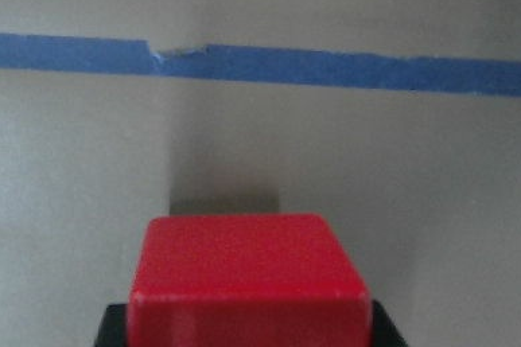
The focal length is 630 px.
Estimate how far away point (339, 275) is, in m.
0.132
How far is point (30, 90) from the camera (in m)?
0.179
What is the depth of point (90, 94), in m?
0.179
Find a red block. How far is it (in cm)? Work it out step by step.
Pixel: (251, 308)
Endpoints: (128, 324), (369, 324)
Size in the image = 369 − 128 = 241 px
Actual size ≈ 4.9 cm
Depth = focal length × actual size ÷ size in the image = 630 × 4.9 ÷ 241 = 12.8 cm
